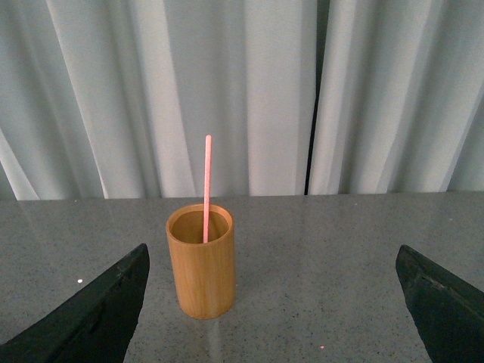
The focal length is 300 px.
What depth does the camera see the chopstick located at [207, 190] at?
=> Estimated at 394 mm.
Jaw opening for the holder located at [203, 276]?
=> Just about 75 mm.
What is the length of the holder located at [203, 276] at its widest or tallest, whichever is longer?
=> Roughly 148 mm.
